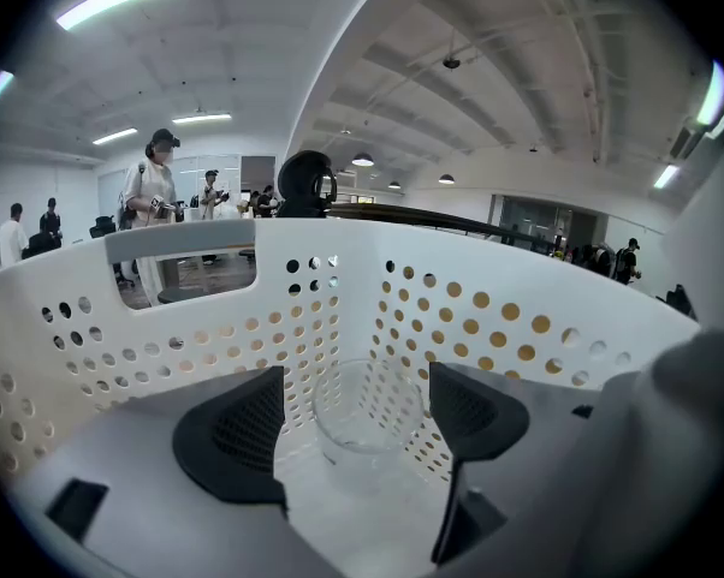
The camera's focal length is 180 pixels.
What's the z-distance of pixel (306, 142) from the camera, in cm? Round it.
Its depth is about 482 centimetres.
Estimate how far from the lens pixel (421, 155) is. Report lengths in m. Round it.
5.64 metres or so.
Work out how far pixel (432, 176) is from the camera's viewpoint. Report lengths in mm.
I'd estimate 6063 millimetres.
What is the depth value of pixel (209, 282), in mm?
Maybe 2301 millimetres.
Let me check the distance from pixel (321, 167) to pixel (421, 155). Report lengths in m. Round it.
Around 7.26 metres, point to point.
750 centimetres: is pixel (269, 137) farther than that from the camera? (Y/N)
N
